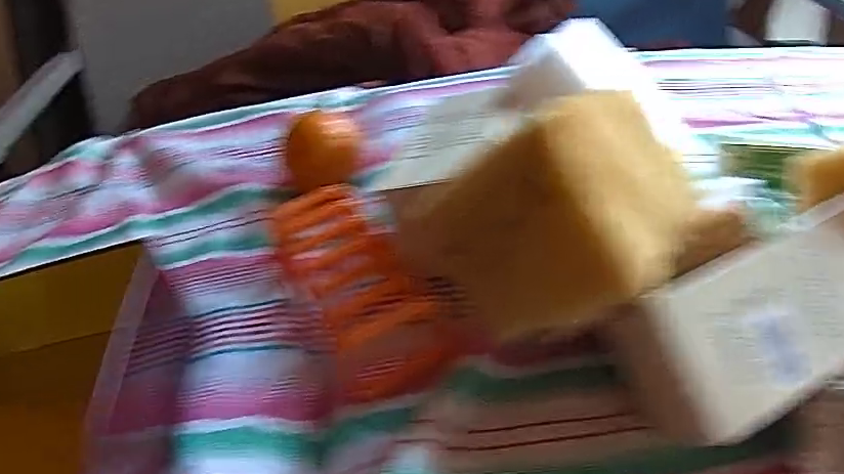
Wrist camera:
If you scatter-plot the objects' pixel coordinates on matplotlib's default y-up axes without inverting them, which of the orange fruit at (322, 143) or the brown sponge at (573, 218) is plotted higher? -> the brown sponge
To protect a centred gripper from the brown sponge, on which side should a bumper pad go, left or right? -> right
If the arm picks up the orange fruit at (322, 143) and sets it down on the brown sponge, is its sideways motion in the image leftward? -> no
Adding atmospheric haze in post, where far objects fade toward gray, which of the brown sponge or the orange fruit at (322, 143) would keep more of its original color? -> the brown sponge
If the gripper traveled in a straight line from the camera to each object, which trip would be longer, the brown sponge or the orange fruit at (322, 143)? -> the orange fruit
